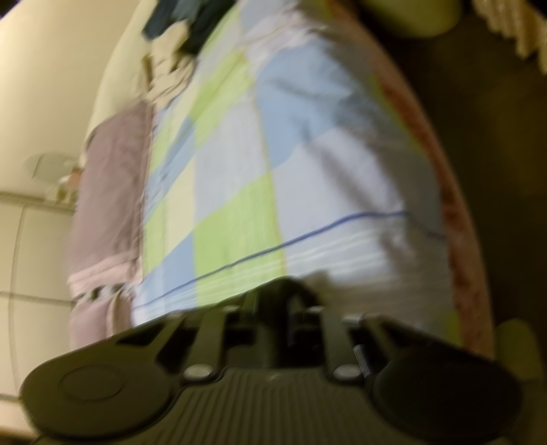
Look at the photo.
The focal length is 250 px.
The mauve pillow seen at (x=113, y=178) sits 75 centimeters from the camera.
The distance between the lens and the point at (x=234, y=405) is 5 centimeters.
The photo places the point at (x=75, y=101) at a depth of 93 centimeters.
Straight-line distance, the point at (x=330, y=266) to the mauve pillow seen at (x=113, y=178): 85 centimeters.
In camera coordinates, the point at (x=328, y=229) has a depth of 18 centimeters.
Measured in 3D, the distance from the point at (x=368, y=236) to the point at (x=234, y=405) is 14 centimeters.
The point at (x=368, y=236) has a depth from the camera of 16 centimeters.
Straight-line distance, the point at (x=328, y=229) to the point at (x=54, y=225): 254 centimeters.
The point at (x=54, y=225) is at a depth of 170 centimeters.
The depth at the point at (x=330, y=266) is 18 centimeters.
